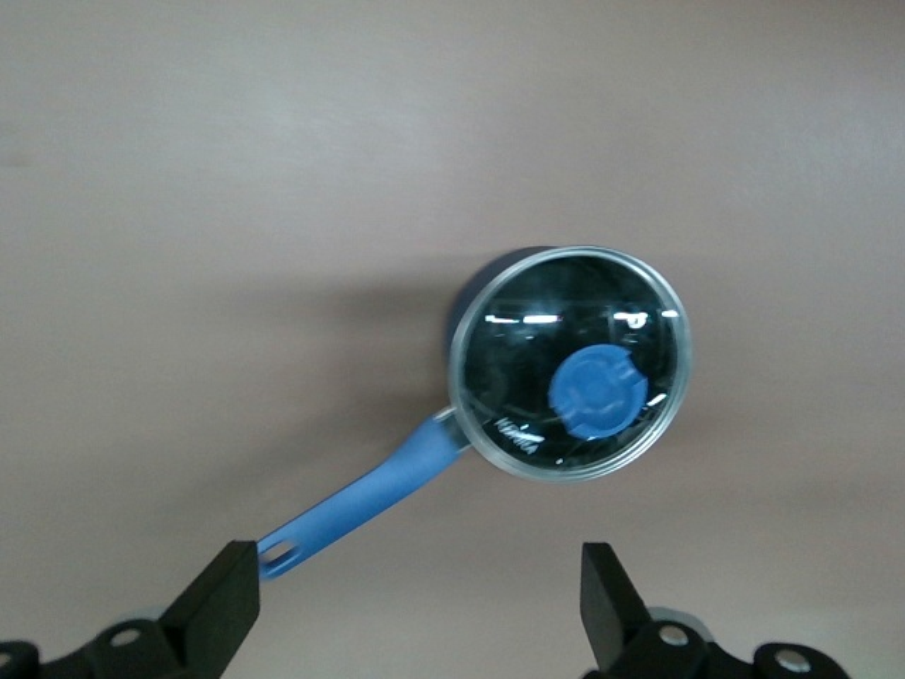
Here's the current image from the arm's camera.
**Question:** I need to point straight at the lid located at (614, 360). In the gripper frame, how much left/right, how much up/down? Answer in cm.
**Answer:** 10.5 cm to the right and 3.9 cm up

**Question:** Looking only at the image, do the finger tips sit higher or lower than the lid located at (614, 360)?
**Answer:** lower

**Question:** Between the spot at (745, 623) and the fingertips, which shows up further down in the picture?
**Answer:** the spot at (745, 623)

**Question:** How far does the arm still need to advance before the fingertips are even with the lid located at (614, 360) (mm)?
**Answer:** 171 mm

